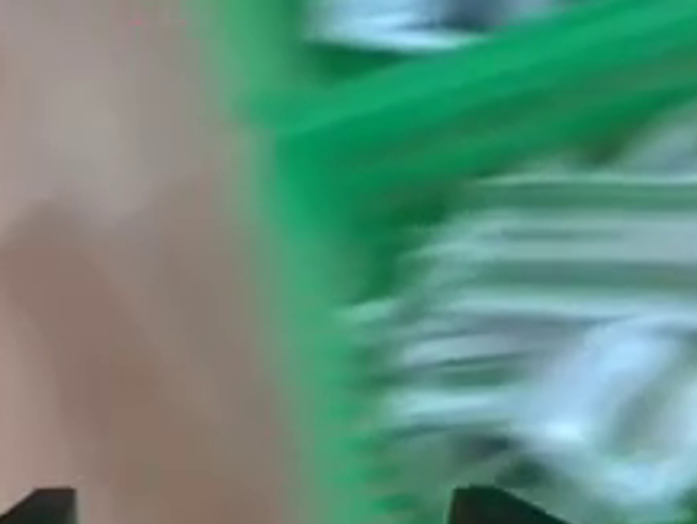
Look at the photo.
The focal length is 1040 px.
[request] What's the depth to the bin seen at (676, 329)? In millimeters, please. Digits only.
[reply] 210
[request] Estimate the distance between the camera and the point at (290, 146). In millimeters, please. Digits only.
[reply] 221
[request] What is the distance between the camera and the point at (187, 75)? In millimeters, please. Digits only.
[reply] 293
